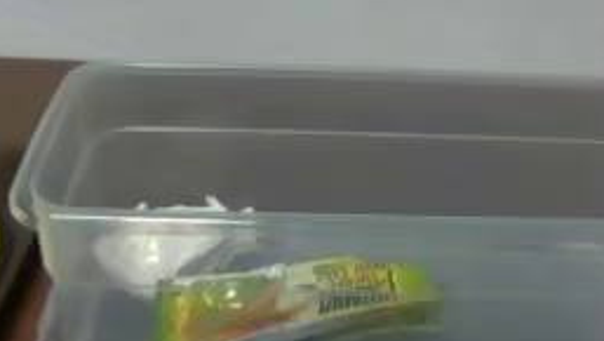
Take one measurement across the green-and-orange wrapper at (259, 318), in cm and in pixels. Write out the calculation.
True size ≈ 11.5 cm
Opposite edges: (159, 332), (439, 294)
Size in the image = √((439 − 159)² + (332 − 294)²) = 283 px
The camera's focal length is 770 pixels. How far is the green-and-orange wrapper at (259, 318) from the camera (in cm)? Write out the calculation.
Distance from the camera = focal length × true size / size in the image = 770 × 11.5 / 283 = 31.3 cm
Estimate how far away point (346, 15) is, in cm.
59.2
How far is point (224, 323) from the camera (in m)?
0.315
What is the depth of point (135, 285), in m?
0.292
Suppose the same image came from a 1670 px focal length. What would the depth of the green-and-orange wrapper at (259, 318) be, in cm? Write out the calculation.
Distance from the camera = focal length × true size / size in the image = 1670 × 11.5 / 283 = 67.9 cm
